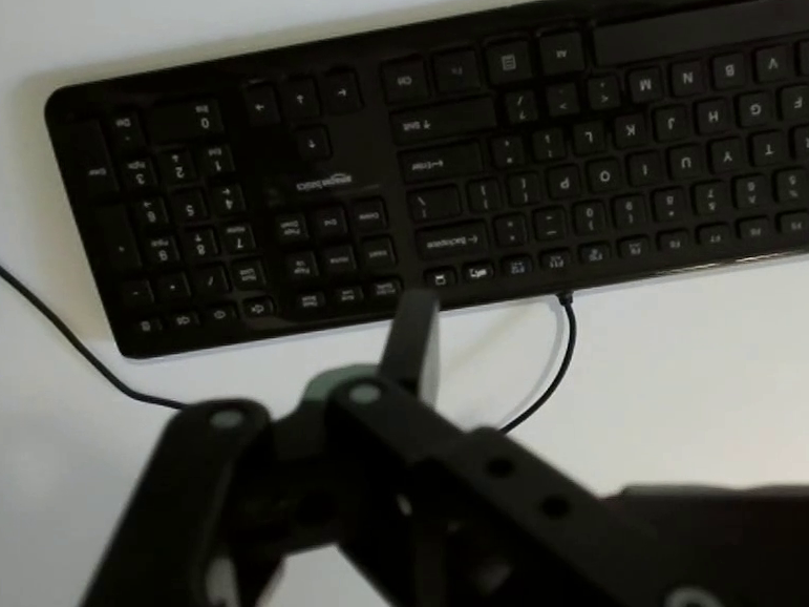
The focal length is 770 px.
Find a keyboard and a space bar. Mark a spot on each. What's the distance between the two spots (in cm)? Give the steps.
Keyboard: at (716, 117), depth ≈ 34.8 cm
Space bar: at (739, 22), depth ≈ 33.7 cm
Offset in the image plane ≈ 4.0 cm
Depth offset = 34.8 - 33.7 = 1.1 cm
Total distance = √(offset in the image plane² + depth offset²) = √(4.0² + 1.1²) = 4.1 cm
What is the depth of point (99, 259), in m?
0.38
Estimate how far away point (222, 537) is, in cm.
8.9
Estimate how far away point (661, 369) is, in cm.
41.2
